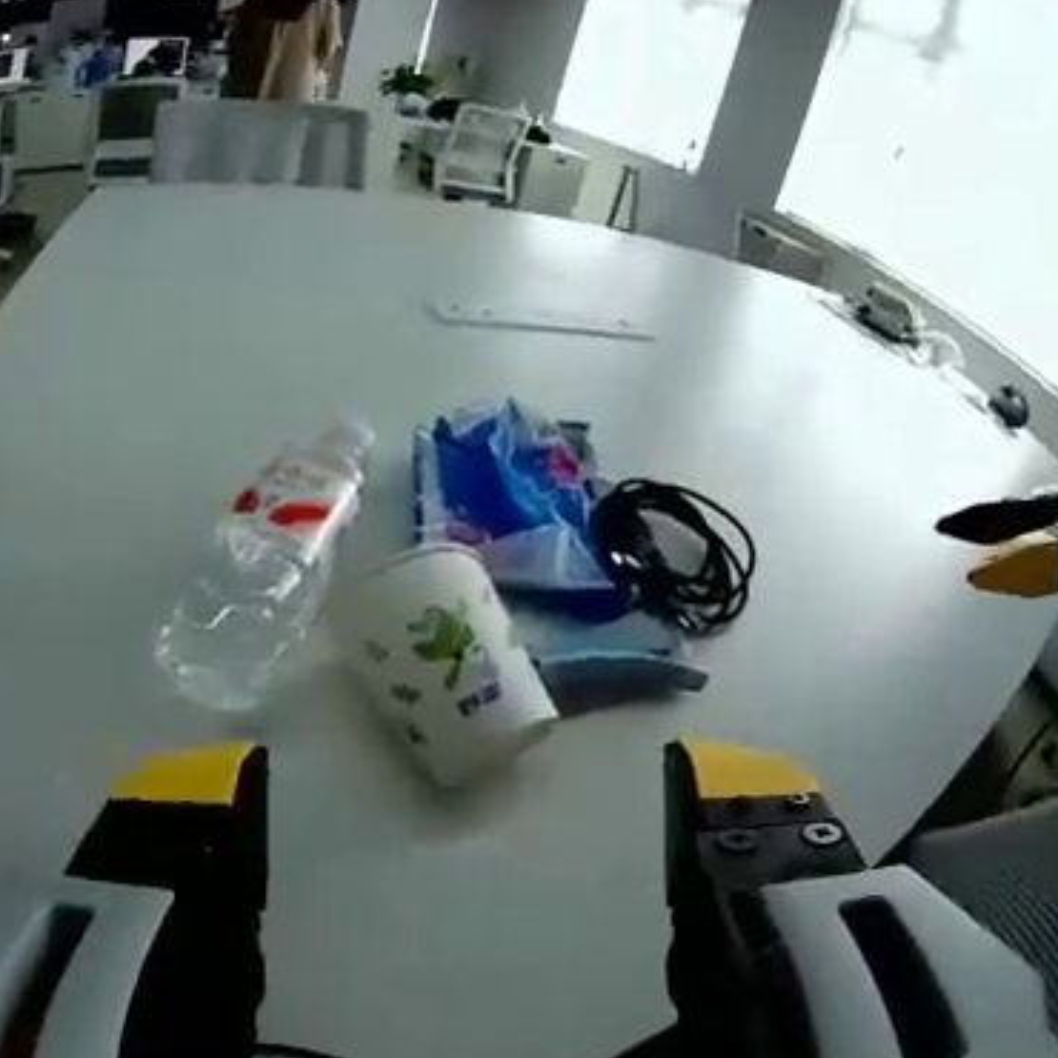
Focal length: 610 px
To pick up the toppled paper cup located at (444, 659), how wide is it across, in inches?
About 2.4 inches
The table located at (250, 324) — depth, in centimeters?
About 49.6 centimeters
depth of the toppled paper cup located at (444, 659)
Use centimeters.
About 20.8 centimeters
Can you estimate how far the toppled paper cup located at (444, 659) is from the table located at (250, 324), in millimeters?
About 397 millimeters
